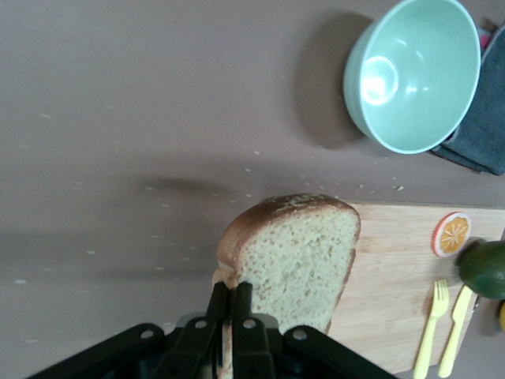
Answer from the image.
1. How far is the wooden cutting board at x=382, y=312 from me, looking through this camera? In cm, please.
about 36.2 centimetres
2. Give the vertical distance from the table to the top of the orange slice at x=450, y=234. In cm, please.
about 1.9 centimetres
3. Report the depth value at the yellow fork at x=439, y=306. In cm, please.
about 37.8 centimetres
